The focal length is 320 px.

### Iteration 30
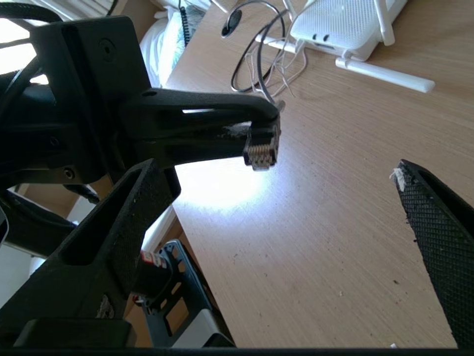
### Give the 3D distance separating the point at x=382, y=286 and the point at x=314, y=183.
about 6.5 inches

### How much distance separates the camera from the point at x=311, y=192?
about 17.3 inches

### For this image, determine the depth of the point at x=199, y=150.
about 6.0 inches


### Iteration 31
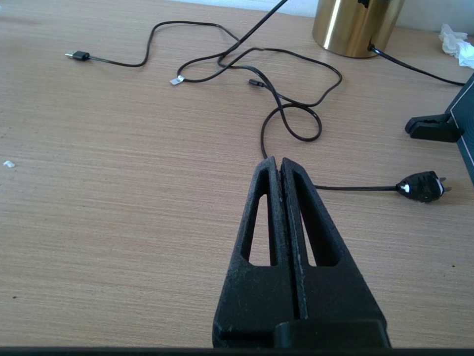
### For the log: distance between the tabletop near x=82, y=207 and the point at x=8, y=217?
about 2.5 inches

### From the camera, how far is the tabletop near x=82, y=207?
about 11.9 inches

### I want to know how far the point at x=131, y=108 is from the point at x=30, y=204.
about 5.9 inches

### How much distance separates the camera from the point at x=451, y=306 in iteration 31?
about 10.1 inches


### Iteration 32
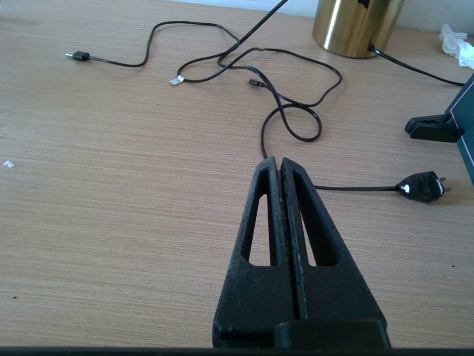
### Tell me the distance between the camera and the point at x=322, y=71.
about 17.5 inches

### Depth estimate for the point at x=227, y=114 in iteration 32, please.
about 15.1 inches

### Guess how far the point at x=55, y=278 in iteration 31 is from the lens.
about 10.3 inches

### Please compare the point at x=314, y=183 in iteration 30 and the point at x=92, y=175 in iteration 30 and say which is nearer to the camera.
the point at x=92, y=175 in iteration 30

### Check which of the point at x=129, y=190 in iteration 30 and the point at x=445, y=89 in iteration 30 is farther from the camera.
the point at x=445, y=89 in iteration 30

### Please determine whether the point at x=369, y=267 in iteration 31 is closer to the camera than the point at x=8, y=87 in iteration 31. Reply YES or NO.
YES

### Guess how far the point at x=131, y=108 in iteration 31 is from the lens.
about 15.1 inches

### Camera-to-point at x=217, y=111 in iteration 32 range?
about 15.2 inches

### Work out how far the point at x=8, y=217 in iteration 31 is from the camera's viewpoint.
about 11.5 inches

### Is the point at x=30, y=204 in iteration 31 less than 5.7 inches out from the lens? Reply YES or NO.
NO

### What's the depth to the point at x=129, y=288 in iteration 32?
about 10.1 inches

